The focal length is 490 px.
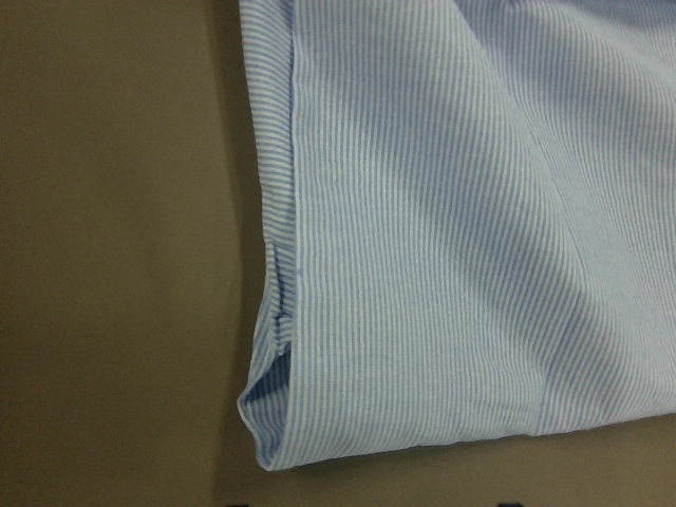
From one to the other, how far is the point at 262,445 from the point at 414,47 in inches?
6.24

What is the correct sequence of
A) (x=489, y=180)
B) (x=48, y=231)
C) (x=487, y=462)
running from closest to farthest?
(x=48, y=231) < (x=489, y=180) < (x=487, y=462)

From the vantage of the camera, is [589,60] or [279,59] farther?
[589,60]

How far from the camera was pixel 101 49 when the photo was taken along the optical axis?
185 mm

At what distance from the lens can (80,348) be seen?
175 millimetres

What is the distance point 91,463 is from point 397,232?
140 mm

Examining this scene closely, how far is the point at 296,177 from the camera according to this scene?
0.18 meters

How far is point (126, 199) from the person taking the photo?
0.18 metres

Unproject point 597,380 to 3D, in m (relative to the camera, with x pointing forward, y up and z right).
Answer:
(0.218, -0.055, 0.115)

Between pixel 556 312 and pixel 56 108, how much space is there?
0.21 metres

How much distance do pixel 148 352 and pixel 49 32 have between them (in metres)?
0.12

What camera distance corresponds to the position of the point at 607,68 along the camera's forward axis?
24.1cm

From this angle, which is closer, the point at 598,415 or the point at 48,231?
the point at 48,231

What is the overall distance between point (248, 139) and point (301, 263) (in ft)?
0.20

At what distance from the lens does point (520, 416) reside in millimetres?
210

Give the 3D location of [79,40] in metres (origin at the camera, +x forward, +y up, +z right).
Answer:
(0.183, 0.081, -0.097)

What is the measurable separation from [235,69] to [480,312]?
0.14 m

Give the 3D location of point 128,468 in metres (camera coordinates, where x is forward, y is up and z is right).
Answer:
(0.177, -0.076, -0.076)

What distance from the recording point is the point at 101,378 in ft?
0.58

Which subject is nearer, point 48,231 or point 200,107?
point 48,231

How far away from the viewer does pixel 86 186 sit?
17.9 cm

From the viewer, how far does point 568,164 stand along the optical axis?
0.748 feet

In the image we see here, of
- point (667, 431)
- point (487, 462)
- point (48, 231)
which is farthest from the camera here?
point (667, 431)
